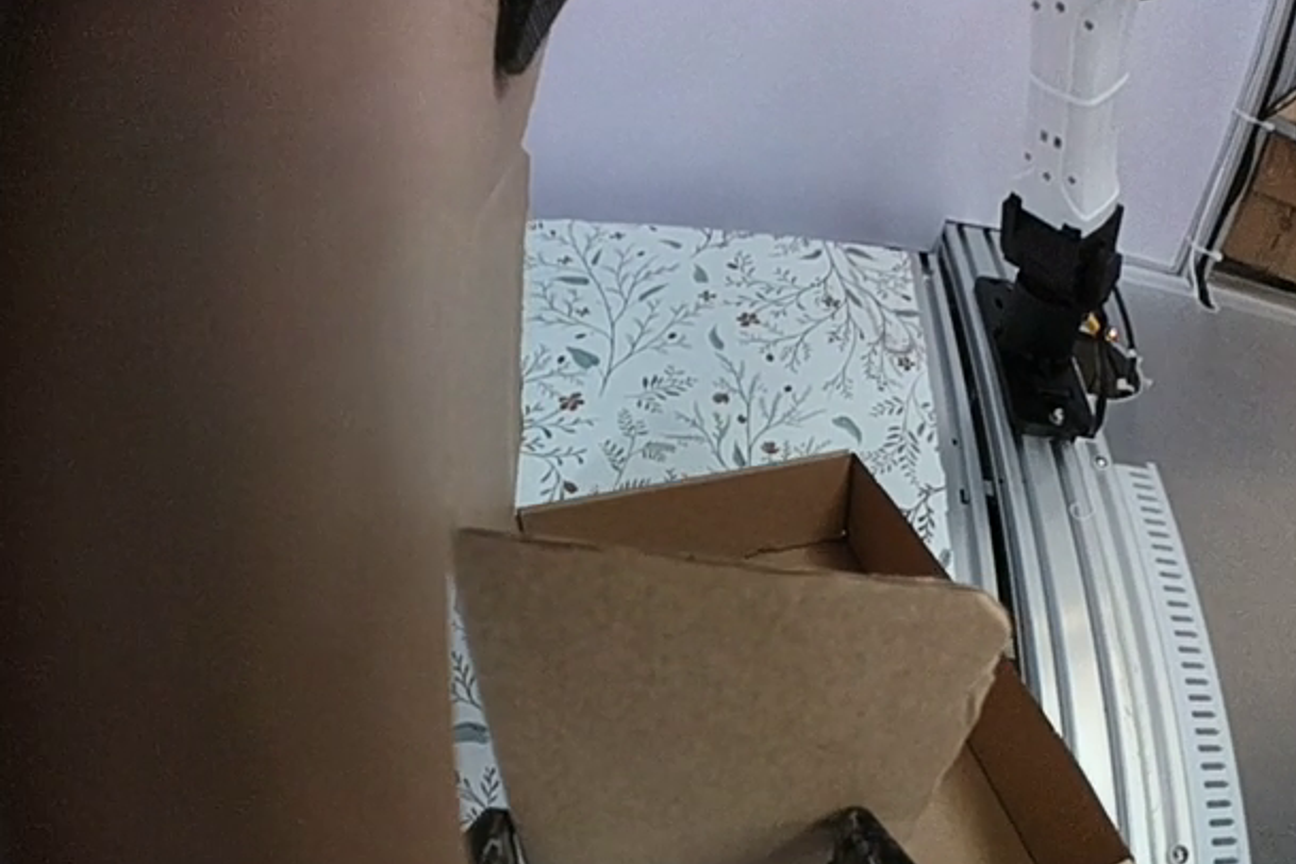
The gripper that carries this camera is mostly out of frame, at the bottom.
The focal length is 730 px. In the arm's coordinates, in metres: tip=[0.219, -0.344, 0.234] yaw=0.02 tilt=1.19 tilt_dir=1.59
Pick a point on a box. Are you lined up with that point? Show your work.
Box: at (730, 658)
Where the gripper would land, going straight down: (677, 846)
Offset right in the picture ≈ 0.005 m
Offset up in the picture ≈ 0.012 m
Picture right, in the arm's axes = (cos(yaw), sin(yaw)) = (cos(0.02), sin(0.02)) = (1.000, 0.020)
Picture up, in the arm's axes = (-sin(yaw), cos(yaw)) = (-0.020, 1.000)
Move = offset right × picture right + offset up × picture up = 0.005 × (1.000, 0.020) + 0.012 × (-0.020, 1.000) = (0.005, 0.012) m
Target = tip + move = (0.219, -0.344) + (0.005, 0.012) = (0.224, -0.332) m
Distance to move = √(0.005² + 0.012²) = 0.013 m
Lined up (within 0.02 m)? 0.013 < 0.02, so yes
